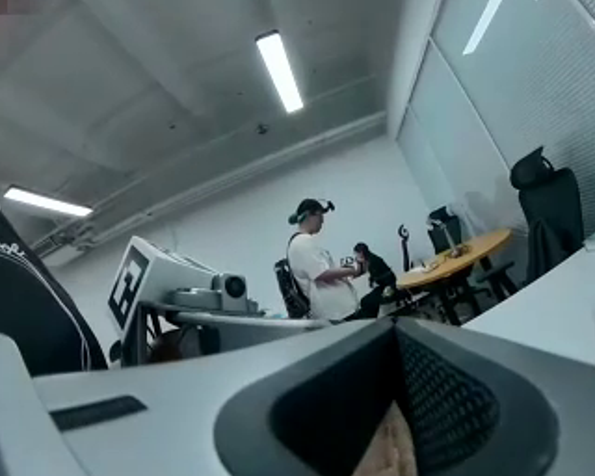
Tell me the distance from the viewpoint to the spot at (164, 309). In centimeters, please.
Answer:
It's roughly 21.6 cm from the lens.
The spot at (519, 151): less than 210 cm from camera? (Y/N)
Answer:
Y.
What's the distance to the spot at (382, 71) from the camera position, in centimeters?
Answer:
I'd estimate 317.1 cm.
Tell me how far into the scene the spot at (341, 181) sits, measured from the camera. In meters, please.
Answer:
Around 4.259 m.
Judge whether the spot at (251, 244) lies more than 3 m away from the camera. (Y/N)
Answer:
Y.
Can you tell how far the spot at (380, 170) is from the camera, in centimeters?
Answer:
I'd say 413.9 cm.
